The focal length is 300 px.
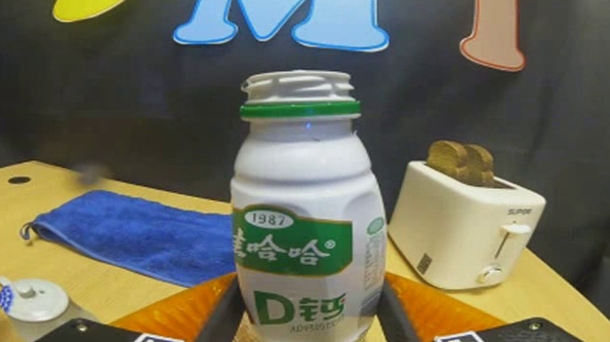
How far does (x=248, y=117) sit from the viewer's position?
0.318 feet

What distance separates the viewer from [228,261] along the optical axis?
29.0 centimetres

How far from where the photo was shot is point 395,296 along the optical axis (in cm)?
11.2

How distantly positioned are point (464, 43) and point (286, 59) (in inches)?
12.19

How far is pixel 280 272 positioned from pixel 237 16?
1.514 ft

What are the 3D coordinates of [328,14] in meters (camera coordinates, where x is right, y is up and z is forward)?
(0.041, 0.282, 0.401)

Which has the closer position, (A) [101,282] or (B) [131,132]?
(A) [101,282]

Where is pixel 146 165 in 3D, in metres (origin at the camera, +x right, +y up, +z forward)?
(-0.310, 0.015, 0.523)

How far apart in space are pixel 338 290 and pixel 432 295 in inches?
1.87

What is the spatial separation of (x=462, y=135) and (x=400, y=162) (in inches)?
5.00

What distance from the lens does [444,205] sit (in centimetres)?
29.8

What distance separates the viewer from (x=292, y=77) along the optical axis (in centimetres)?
9.3

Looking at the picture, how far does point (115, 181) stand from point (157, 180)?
0.114m

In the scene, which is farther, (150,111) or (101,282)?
(150,111)

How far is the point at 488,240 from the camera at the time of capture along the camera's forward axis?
0.877 feet

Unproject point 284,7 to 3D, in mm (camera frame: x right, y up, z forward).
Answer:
(-28, 298, 399)

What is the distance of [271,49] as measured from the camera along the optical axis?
1.411 ft

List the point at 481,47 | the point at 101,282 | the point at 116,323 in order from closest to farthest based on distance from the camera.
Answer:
1. the point at 116,323
2. the point at 101,282
3. the point at 481,47

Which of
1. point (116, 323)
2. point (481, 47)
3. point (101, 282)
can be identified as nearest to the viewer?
point (116, 323)

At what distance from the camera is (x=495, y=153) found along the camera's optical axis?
1.504ft

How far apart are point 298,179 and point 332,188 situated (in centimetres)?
1.1

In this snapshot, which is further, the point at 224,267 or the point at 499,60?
the point at 499,60

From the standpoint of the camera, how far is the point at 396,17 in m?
0.396
